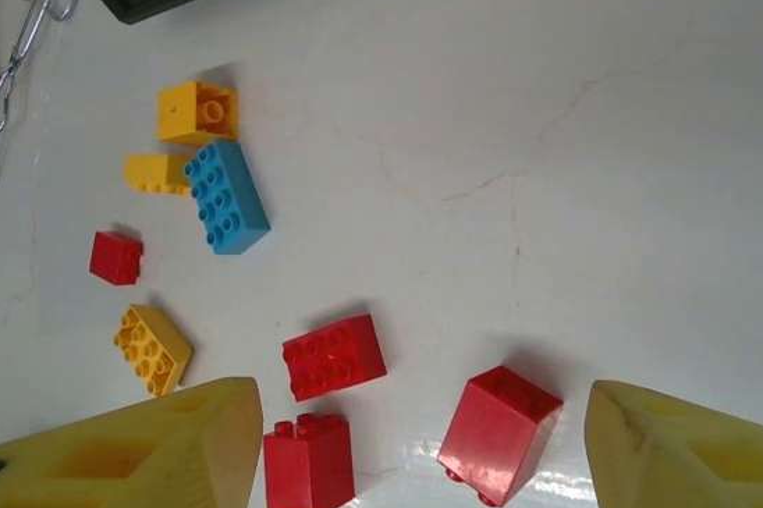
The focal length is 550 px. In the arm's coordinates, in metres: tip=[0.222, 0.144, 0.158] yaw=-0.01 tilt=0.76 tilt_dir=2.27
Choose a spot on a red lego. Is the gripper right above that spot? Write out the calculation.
Red lego: at (504, 419)
Going straight down, the gripper lands at: (615, 323)
Gap right in the picture ≈ -0.035 m
Gap up in the picture ≈ -0.035 m
Picture right, in the arm's axes = (cos(yaw), sin(yaw)) = (cos(-0.01), sin(-0.01)) = (1.000, -0.010)
Picture up, in the arm's axes = (-sin(yaw), cos(yaw)) = (0.010, 1.000)
Move = gap right × picture right + gap up × picture up = -0.035 × (1.000, -0.010) + (-0.035) × (0.010, 1.000) = (-0.035, -0.035) m
Target = tip + move = (0.222, 0.144) + (-0.035, -0.035) = (0.187, 0.109) m
Length of the move = √((-0.035)² + (-0.035)²) = 0.049 m
Lined up (within 0.02 m)? 0.049 ≥ 0.02, so no
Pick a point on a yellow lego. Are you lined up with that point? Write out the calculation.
Yellow lego: at (198, 112)
Going straight down, the gripper lands at: (615, 323)
Gap right in the picture ≈ -0.235 m
Gap up in the picture ≈ 0.113 m
Picture right, in the arm's axes = (cos(yaw), sin(yaw)) = (cos(-0.01), sin(-0.01)) = (1.000, -0.010)
Picture up, in the arm's axes = (-sin(yaw), cos(yaw)) = (0.010, 1.000)
Move = gap right × picture right + gap up × picture up = -0.235 × (1.000, -0.010) + 0.113 × (0.010, 1.000) = (-0.234, 0.115) m
Target = tip + move = (0.222, 0.144) + (-0.234, 0.115) = (-0.012, 0.259) m
Length of the move = √((-0.234)² + 0.115²) = 0.261 m
Lined up (within 0.02 m)? 0.261 ≥ 0.02, so no
